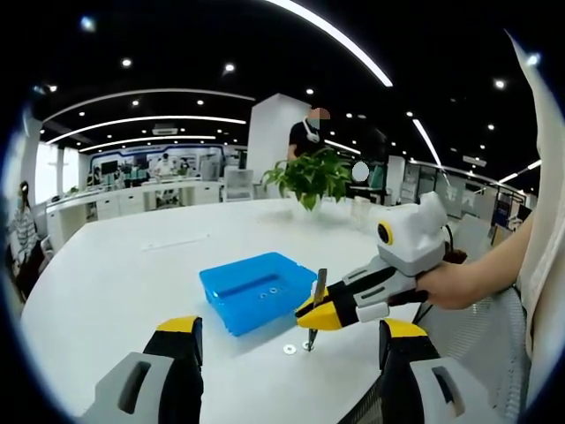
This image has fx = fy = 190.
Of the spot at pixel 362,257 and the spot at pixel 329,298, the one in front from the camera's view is the spot at pixel 329,298.
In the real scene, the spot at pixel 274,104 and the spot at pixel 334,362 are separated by 368.4 cm, point to point.
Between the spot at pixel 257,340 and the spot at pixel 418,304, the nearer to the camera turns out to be the spot at pixel 257,340.
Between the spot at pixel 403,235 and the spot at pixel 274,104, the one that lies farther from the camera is the spot at pixel 274,104.
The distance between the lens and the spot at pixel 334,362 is 19.2 cm.
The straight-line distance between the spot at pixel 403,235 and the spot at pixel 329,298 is 10.7 cm.
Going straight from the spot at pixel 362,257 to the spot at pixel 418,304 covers 23.5 cm.
